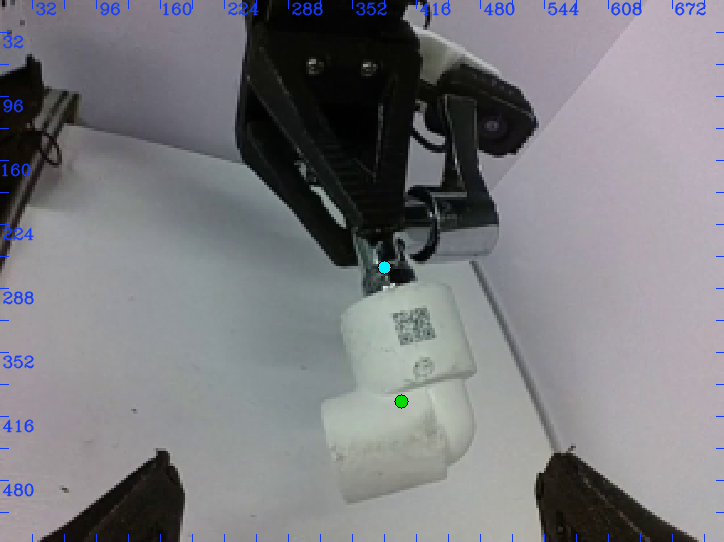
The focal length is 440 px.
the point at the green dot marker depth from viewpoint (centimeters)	12
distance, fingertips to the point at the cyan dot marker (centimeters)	7
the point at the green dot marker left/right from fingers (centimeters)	right: 1
